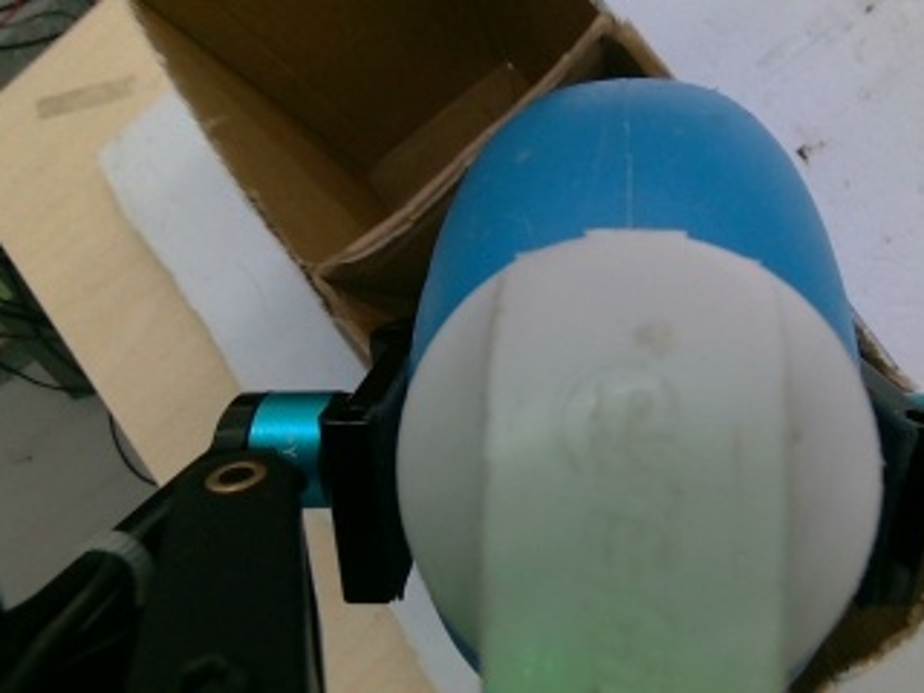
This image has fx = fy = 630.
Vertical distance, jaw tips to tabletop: 7.9 inches
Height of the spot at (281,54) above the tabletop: 4.6 inches
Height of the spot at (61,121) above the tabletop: 0.0 inches
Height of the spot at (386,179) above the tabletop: 0.7 inches
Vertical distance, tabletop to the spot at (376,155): 0.9 inches
